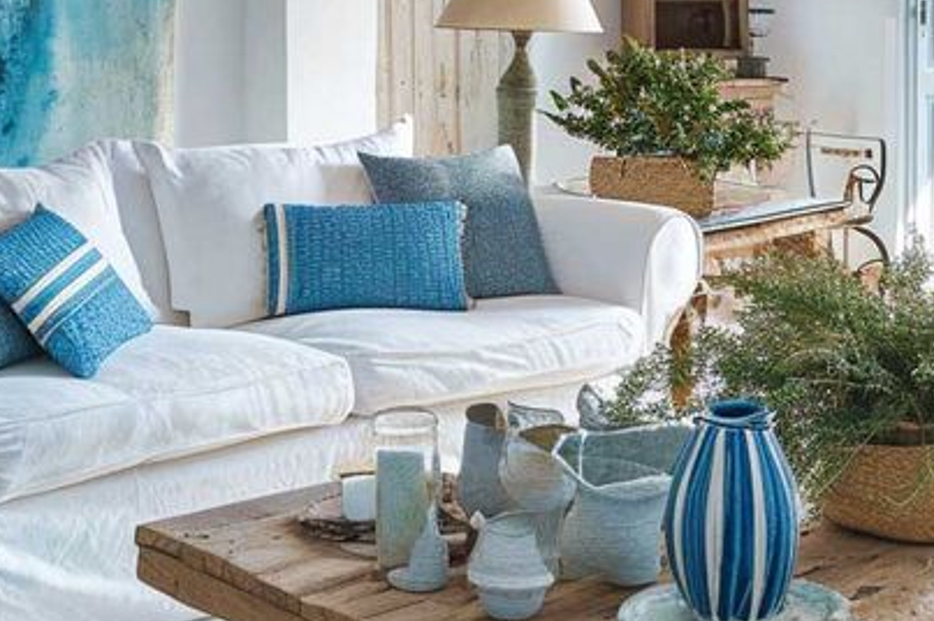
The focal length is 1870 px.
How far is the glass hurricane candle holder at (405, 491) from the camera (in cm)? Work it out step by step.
Opposite edges: (403, 409), (406, 564)
Actual size ≈ 19.6 cm
Apparent size = √((406 - 403)² + (564 - 409)²) = 155 px
Distance = focal length · actual size / apparent size = 1870 · 19.6 / 155 = 236.5 cm
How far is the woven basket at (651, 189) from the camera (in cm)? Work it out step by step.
Opposite edges: (590, 166), (715, 194)
Actual size ≈ 32.5 cm
Apparent size = √((715 - 590)² + (194 - 166)²) = 128 px
Distance = focal length · actual size / apparent size = 1870 · 32.5 / 128 = 474.8 cm
